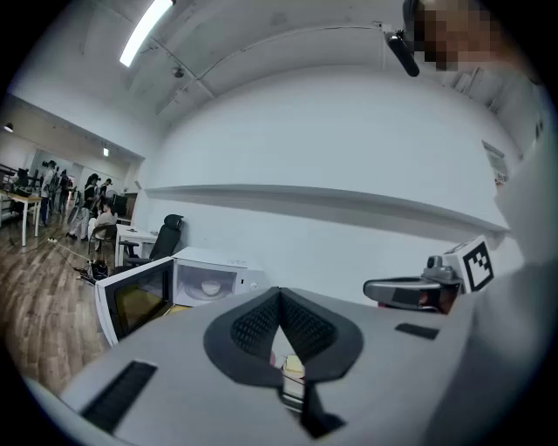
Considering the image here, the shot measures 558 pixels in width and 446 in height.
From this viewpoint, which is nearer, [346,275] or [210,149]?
[346,275]

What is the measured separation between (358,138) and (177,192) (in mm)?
2186

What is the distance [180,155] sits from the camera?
1509 mm

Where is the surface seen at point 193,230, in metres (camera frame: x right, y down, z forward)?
(-0.943, 0.085, 1.331)

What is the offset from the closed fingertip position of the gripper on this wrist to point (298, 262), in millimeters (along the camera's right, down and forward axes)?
(133, 219, 759)

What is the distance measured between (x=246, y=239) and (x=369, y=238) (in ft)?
2.93

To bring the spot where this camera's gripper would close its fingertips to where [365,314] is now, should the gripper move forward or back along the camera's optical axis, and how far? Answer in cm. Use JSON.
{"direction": "back", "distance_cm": 5.7}

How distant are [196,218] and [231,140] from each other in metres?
0.91

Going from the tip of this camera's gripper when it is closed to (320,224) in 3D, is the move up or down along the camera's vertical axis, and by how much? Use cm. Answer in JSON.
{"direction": "up", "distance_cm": 4.4}

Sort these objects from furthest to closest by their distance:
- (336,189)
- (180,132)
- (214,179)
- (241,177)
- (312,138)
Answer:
(180,132) → (214,179) → (241,177) → (312,138) → (336,189)

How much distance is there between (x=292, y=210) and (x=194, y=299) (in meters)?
0.81

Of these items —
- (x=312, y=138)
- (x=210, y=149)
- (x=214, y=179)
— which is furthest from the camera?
(x=210, y=149)

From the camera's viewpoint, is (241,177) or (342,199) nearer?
(342,199)

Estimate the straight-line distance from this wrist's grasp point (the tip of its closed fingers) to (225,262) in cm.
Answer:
59.7

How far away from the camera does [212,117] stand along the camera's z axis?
1391 millimetres

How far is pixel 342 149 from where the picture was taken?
0.70 metres

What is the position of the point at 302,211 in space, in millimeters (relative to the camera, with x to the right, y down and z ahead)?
(170, -82, 914)

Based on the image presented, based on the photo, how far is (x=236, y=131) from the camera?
110.1 cm

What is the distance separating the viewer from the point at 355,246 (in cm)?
75.0

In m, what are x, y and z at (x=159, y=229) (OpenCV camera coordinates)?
(-1.936, 0.109, 1.714)

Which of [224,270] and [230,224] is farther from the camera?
[230,224]

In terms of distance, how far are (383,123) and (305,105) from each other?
2.015 ft

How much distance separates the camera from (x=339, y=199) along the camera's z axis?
828 mm

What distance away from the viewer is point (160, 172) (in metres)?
1.74

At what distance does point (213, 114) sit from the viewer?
1401mm

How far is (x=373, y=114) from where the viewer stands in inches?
25.42

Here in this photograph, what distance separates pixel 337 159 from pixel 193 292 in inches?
44.46
